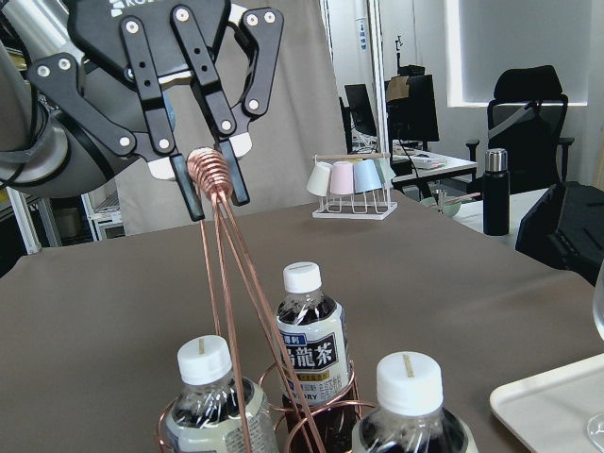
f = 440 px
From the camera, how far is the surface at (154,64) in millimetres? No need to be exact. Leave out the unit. 237
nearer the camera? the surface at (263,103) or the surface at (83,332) surface at (263,103)
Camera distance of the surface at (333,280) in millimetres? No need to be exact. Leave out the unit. 869
